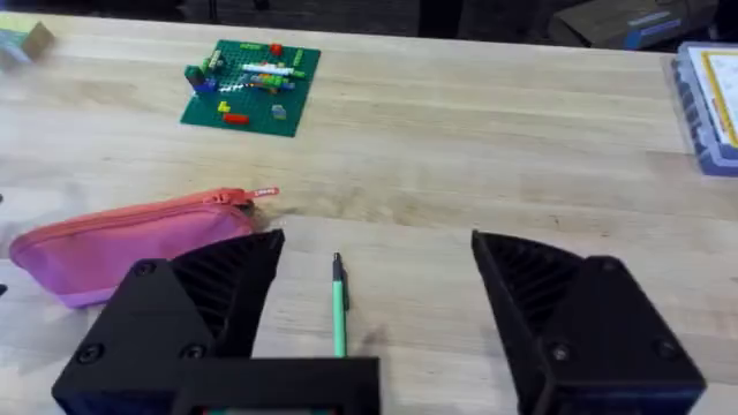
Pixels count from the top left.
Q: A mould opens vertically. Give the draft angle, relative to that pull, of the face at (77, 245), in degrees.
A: 31
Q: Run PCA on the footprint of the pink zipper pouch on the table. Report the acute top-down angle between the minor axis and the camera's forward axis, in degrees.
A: 16
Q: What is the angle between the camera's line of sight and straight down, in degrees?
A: 27
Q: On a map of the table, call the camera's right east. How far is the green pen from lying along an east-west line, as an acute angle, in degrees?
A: 88
